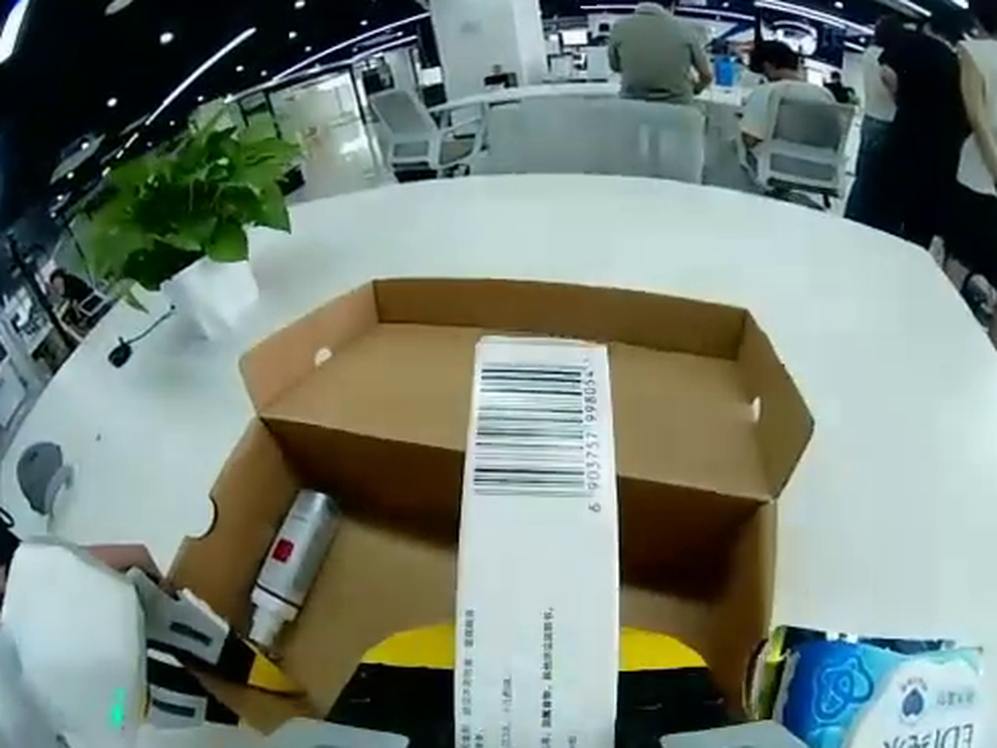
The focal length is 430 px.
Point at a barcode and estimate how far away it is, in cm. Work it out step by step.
Pixel: (530, 449)
Edges: (475, 427), (582, 430)
Apparent span = √((582 − 475)² + (430 − 427)²) = 107 px
True span ≈ 2.2 cm
Distance from the camera = focal length × true span ÷ apparent span = 430 × 2.2 ÷ 107 = 8.8 cm
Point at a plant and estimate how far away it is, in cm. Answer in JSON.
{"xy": [185, 205], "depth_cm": 37.1}
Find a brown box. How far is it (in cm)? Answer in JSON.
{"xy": [358, 389], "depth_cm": 26.5}
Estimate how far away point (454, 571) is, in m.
0.256
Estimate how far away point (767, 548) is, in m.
0.163
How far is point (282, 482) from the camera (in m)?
0.266
